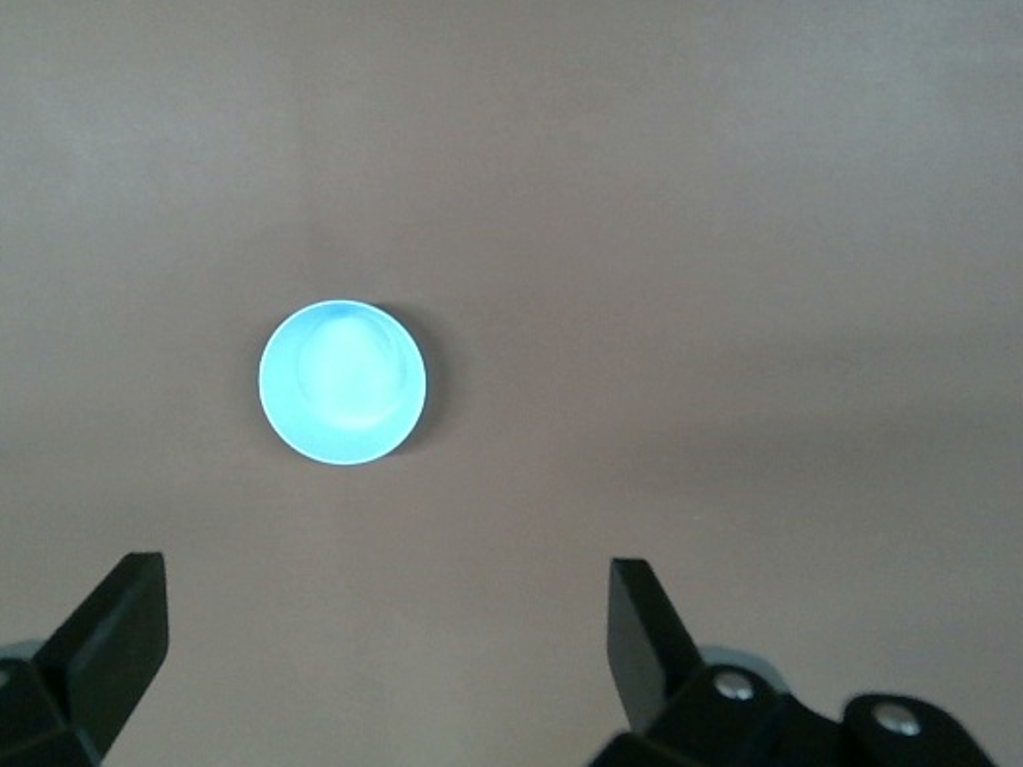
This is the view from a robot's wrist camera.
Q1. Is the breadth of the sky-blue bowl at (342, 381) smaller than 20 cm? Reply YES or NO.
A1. YES.

